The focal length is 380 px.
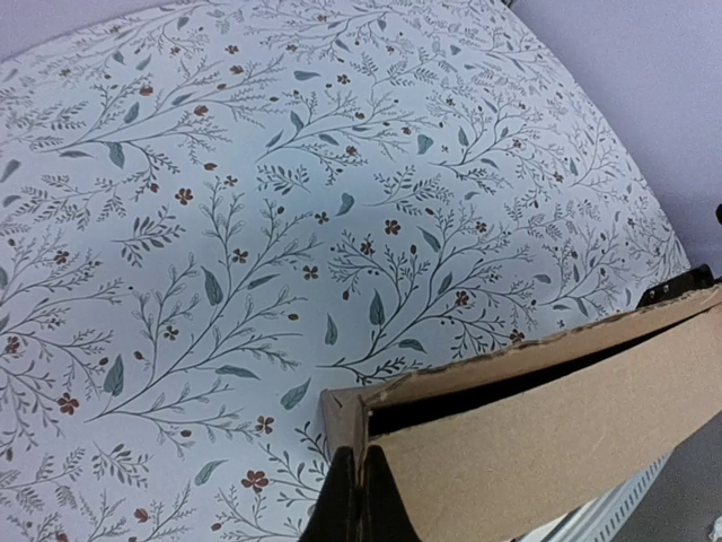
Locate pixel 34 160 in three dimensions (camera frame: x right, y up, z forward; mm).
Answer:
(-331, 107, 288)

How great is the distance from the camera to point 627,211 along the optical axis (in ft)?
1.651

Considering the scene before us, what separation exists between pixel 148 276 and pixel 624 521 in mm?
584

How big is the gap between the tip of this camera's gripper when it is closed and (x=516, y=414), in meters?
0.078

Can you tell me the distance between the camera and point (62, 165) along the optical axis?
29.6 centimetres

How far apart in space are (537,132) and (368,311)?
0.380 metres

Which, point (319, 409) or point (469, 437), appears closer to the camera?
point (469, 437)

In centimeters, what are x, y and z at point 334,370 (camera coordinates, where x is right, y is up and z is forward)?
(-1.9, -8.6, 30.5)

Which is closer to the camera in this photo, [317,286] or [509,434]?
[509,434]

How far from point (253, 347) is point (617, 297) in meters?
0.449

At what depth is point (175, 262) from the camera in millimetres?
299

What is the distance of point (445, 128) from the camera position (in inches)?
17.25

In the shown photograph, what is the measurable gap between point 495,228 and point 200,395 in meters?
0.336

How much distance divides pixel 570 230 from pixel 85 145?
0.570 metres

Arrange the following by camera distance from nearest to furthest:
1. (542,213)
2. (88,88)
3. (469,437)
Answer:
1. (469,437)
2. (88,88)
3. (542,213)

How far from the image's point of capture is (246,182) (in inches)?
13.50

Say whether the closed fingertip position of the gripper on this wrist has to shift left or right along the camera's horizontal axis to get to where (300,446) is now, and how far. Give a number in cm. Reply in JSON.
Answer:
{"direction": "left", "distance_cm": 4.5}

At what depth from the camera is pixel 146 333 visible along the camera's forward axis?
273mm

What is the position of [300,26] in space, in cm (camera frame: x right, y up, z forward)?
(-7.6, 31.9, 44.3)

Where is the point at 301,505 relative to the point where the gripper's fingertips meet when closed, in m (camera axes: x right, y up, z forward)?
(-0.044, -0.134, 0.165)

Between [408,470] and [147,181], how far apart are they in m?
0.327

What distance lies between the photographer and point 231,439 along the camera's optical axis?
26.3 centimetres

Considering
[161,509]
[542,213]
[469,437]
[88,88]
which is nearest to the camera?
[469,437]

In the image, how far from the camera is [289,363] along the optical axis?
29.8 centimetres

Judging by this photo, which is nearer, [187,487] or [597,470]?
[597,470]

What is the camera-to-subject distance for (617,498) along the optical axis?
0.325 meters

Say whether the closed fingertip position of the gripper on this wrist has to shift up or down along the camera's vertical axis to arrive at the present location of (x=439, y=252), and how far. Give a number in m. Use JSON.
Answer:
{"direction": "up", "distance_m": 0.065}
